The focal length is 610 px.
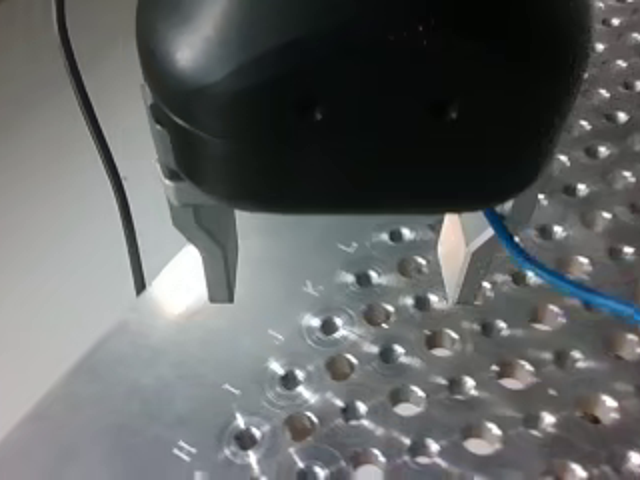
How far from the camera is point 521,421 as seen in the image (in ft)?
0.494

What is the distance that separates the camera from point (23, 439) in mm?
167

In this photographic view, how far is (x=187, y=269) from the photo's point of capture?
0.200m

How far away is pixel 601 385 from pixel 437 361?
0.131ft

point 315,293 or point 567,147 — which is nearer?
point 315,293

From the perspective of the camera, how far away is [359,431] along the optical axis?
0.508ft

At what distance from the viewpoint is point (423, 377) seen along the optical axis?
0.162 meters

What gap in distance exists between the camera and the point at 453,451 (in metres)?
0.148

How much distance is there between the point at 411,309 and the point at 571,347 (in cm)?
4.3

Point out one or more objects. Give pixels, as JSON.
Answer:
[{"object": "cable", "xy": [595, 295]}]

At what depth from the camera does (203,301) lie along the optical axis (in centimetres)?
19.0

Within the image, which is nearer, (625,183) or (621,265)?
(621,265)

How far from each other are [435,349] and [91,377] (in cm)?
10.1

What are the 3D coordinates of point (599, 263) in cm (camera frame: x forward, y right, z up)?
(17.7, 8.0, -0.7)

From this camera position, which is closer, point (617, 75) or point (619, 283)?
point (619, 283)

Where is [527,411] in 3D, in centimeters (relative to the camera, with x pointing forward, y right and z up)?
(15.2, 5.1, -4.3)

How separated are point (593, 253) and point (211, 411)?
4.65 inches

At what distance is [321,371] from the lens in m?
0.168
